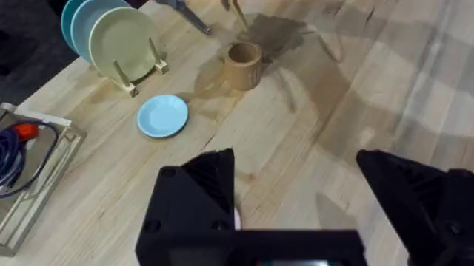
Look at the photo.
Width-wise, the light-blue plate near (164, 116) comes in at 8.1 centimeters.
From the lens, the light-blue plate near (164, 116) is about 43.0 centimeters away.
